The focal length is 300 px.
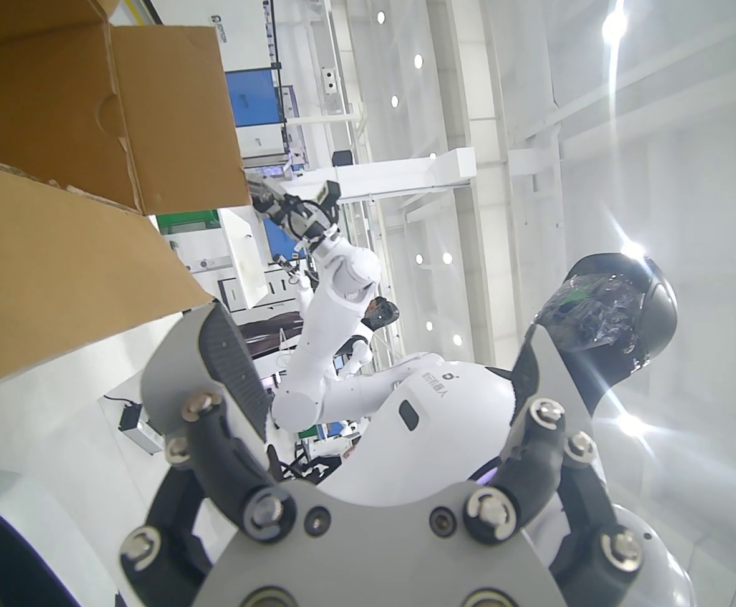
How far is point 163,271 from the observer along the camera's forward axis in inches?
11.79

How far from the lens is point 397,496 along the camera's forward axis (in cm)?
34.9

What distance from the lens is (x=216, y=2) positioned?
8.053ft

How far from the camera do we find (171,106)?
363 mm

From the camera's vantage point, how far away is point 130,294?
22.0cm

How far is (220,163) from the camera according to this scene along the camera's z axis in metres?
0.390

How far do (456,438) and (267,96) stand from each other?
15.588 ft

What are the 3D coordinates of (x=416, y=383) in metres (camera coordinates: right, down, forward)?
(0.076, 0.122, 0.451)

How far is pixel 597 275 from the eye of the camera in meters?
0.460

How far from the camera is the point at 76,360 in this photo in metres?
0.405

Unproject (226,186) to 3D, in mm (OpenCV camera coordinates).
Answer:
(-185, -153, 396)

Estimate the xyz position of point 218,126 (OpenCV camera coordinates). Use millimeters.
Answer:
(-191, -226, 384)

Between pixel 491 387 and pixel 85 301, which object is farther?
pixel 491 387

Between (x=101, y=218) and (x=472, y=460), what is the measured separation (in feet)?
1.426

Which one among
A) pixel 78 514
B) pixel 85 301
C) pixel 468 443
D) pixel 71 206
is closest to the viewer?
pixel 85 301

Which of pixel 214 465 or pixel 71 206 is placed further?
pixel 71 206

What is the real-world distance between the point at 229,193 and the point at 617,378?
615mm

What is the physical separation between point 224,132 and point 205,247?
2.215 m

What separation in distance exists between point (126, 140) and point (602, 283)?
0.674m

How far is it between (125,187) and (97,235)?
16.8 cm

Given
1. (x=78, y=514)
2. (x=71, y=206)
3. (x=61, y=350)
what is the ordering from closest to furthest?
(x=61, y=350) < (x=71, y=206) < (x=78, y=514)

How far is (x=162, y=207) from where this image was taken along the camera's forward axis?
1.222 feet

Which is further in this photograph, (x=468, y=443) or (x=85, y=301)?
(x=468, y=443)
